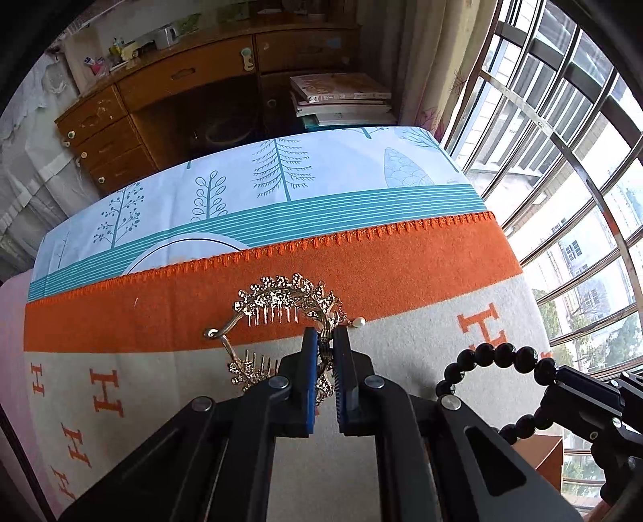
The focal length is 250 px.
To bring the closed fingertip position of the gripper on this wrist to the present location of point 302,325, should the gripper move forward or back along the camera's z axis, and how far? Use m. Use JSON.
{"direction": "forward", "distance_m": 0.047}

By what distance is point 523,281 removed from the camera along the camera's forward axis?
0.635ft

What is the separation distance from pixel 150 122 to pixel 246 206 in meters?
0.933

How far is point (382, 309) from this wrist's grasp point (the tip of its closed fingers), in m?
0.071

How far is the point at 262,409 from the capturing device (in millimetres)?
65

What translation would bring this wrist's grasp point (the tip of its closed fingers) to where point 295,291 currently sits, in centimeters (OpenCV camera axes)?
(-1.3, -2.4, 0.5)

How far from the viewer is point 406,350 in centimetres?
17.0

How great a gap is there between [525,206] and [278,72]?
0.840 meters

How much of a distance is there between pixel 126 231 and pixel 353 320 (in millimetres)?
256

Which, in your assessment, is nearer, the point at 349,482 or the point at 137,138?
the point at 349,482

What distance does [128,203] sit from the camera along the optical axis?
230mm

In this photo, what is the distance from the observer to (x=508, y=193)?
1136mm

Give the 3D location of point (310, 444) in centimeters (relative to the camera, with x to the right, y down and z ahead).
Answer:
(-0.7, 12.0, 14.1)

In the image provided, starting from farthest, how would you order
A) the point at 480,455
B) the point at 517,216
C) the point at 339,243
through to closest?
the point at 517,216 > the point at 339,243 > the point at 480,455

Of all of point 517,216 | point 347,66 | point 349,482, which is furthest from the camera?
point 347,66

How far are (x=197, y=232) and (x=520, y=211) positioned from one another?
0.699 m

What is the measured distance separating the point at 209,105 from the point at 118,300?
86.4 centimetres

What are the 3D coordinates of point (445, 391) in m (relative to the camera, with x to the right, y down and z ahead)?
(0.091, 0.087, 0.148)

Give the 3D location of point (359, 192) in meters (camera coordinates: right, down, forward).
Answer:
(0.039, -0.078, 0.230)

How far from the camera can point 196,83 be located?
0.564 meters

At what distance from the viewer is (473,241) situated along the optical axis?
0.210 meters

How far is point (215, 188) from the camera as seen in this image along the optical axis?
23.3 centimetres

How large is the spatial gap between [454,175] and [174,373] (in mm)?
351

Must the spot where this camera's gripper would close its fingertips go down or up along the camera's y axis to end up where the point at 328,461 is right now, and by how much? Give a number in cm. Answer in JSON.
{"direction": "down", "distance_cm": 9.8}

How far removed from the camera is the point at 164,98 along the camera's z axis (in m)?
0.565

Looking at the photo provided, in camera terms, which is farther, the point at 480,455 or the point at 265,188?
the point at 265,188

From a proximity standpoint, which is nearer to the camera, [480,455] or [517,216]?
[480,455]
